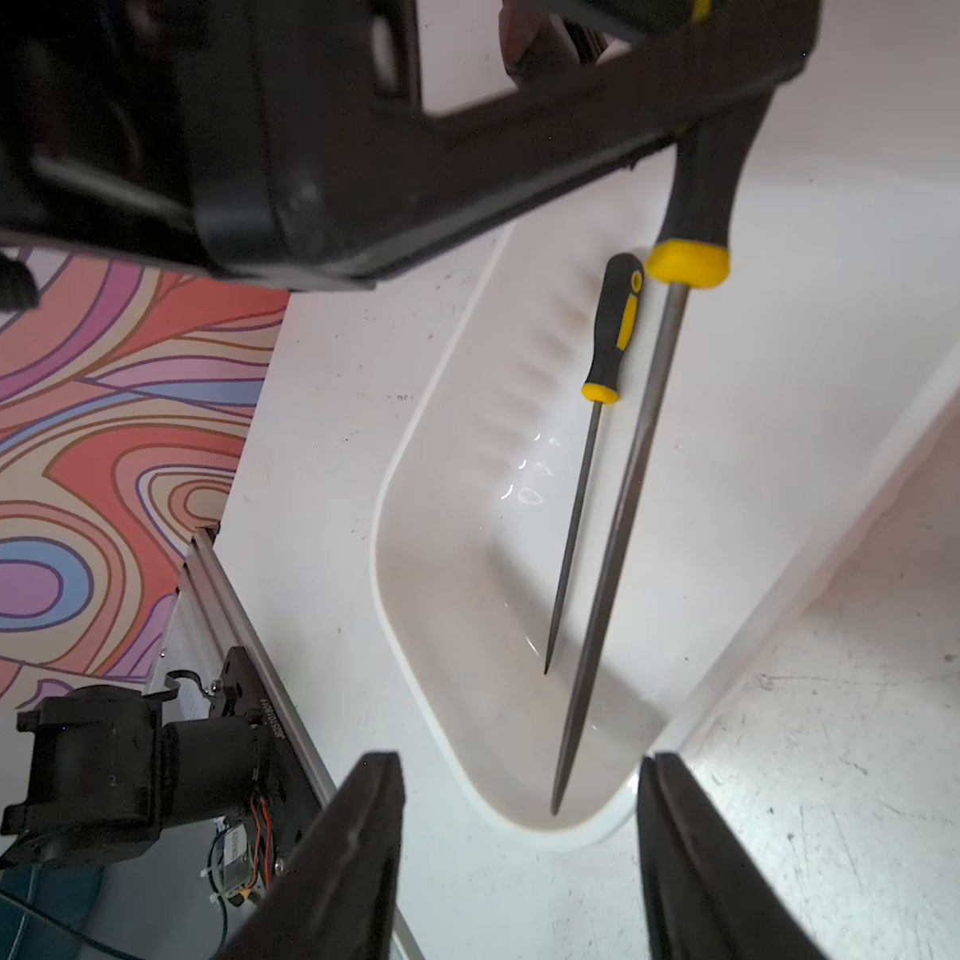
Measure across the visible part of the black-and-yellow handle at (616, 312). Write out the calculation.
Actual span ~ 6.4 cm
Endpoints: (597, 401), (629, 253)
Span in the image = sqrt((629 - 597)**2 + (401 - 253)**2) = 151 px
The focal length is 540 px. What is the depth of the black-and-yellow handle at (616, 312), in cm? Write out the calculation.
Distance = focal length * actual span / span in the image = 540 * 6.4 / 151 = 22.9 cm
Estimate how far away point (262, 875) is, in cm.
36.0
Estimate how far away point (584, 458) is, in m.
0.248
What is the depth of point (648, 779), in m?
0.090
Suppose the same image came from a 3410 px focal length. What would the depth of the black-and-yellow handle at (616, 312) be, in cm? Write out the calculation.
Distance = focal length * actual span / span in the image = 3410 * 6.4 / 151 = 144.5 cm
